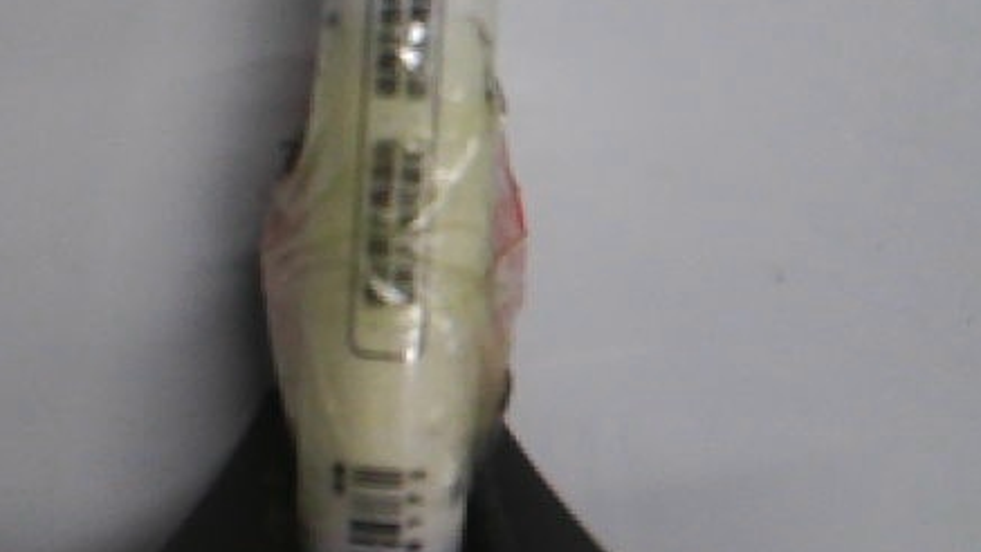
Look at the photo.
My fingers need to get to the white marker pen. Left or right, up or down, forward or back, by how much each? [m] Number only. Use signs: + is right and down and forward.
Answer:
0.001, -0.036, -0.018
